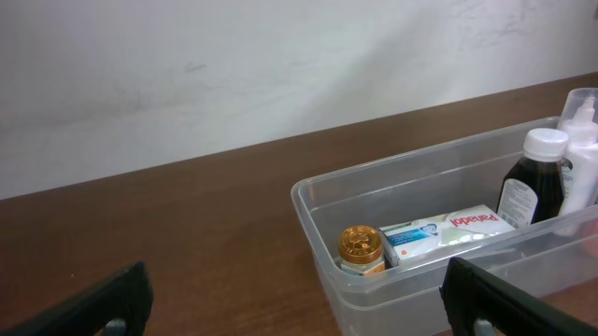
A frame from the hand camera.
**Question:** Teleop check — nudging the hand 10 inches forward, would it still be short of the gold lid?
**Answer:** No

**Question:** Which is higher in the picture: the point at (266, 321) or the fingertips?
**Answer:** The fingertips

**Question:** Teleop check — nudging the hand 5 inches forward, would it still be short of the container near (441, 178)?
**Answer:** Yes

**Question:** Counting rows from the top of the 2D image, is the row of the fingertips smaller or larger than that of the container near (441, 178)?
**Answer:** Larger

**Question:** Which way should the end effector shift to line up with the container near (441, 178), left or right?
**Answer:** Right

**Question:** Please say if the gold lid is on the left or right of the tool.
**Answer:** Right

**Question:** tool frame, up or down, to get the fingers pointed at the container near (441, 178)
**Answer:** Down

